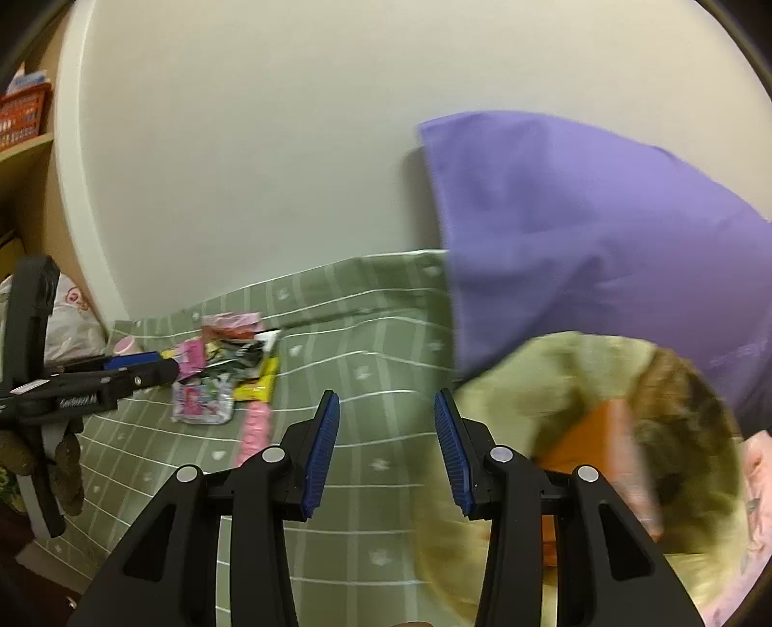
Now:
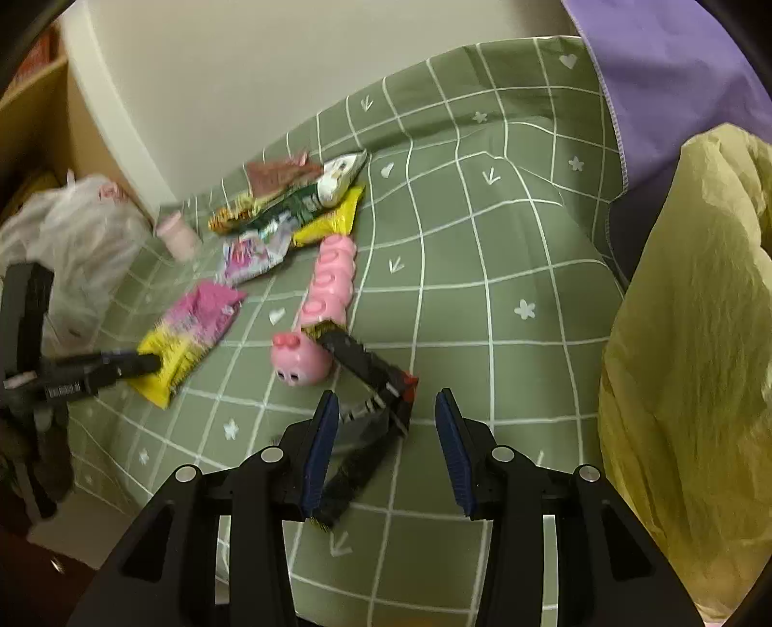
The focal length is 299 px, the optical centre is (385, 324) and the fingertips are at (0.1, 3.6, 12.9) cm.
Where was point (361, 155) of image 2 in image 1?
[278, 331]
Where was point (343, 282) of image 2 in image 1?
[263, 441]
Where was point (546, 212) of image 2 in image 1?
[399, 400]
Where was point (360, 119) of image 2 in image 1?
[277, 305]
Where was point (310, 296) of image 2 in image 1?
[242, 448]
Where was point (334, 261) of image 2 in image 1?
[256, 425]
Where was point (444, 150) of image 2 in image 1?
[338, 336]
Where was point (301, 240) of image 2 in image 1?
[234, 398]
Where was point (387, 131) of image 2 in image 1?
[297, 317]
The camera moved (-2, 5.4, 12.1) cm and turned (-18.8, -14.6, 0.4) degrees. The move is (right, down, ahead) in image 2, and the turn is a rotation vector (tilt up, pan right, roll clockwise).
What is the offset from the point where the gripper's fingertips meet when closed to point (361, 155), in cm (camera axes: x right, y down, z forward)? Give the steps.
Same point in image 1: (278, 331)
Lens distortion: too large to triangulate
Estimated depth ~ 25.8 cm
Right of the camera ~ -2.4 cm
Down from the camera ~ -16.6 cm
From the fingertips = (right, down, depth) - fingertips = (-2.4, -16.6, 25.8) - (0.1, 3.6, 12.9) = (-2.5, -20.2, 12.9) cm
Between the fingers? no
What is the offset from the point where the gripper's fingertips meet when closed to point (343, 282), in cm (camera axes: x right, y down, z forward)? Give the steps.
Same point in image 1: (263, 441)
Lens distortion: too large to triangulate
Estimated depth ~ 20.9 cm
Right of the camera = (x - centre x) * depth / focal length = (343 - 385) * 20.9 / 299 = -2.9 cm
Down from the camera = (y - centre y) * depth / focal length = (282 - 324) * 20.9 / 299 = -2.9 cm
From the fingertips = (right, down, depth) - fingertips = (-2.9, -2.9, 20.9) - (0.1, 3.6, 12.9) = (-3.0, -6.5, 8.0) cm
Between the fingers? no
